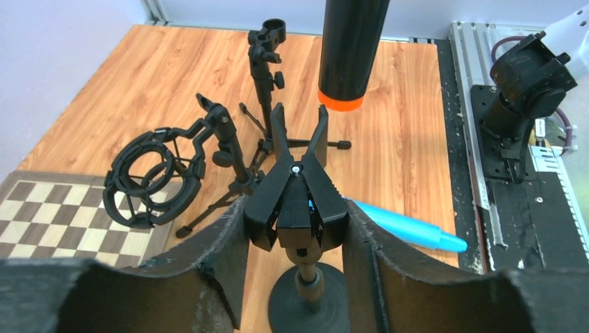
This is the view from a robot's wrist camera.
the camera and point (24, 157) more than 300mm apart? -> yes
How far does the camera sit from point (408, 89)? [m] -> Its depth is about 0.562m.
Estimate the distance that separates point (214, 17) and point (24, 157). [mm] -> Approximately 514mm.
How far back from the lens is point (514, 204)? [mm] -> 423mm from the camera.
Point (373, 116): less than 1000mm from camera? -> yes
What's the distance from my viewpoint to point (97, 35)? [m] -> Roughly 0.626m.
